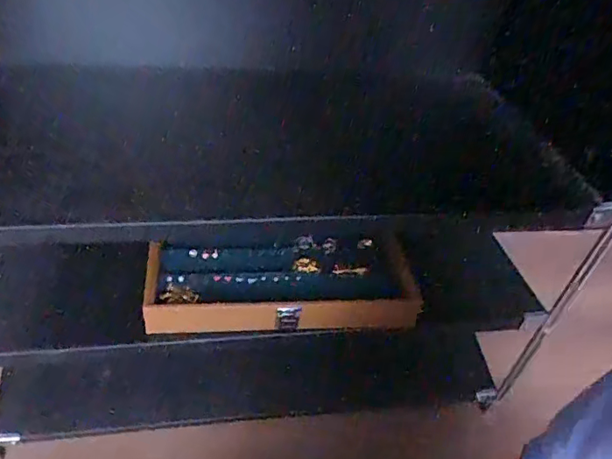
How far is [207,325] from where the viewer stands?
0.664 metres

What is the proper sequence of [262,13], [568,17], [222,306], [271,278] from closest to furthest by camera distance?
[262,13], [568,17], [222,306], [271,278]

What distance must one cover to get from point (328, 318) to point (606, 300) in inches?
29.09

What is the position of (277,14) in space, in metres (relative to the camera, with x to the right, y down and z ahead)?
(-0.015, -0.113, 0.275)

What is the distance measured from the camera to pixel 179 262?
737mm

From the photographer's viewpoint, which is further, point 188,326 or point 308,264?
point 308,264

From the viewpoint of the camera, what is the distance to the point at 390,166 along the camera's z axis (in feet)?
1.644

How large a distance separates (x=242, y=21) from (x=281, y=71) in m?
0.054

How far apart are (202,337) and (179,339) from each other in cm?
3.0

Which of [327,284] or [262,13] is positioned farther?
[327,284]

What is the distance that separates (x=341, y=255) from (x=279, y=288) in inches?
3.92

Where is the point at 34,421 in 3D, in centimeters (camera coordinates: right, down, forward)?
(-38.6, 27.4, 71.8)

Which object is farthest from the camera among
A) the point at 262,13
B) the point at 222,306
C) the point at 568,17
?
the point at 222,306

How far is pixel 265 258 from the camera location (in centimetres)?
73.6

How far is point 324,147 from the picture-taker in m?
0.463

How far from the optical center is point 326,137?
17.61 inches

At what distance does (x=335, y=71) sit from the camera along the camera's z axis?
1.137 feet

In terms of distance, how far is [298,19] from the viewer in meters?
0.271

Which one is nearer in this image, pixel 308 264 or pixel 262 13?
pixel 262 13

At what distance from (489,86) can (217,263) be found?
434 millimetres

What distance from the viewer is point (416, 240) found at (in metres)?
0.702

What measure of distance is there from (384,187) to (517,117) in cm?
14.2

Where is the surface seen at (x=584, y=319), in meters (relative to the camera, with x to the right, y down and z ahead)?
(0.570, 0.184, 1.113)
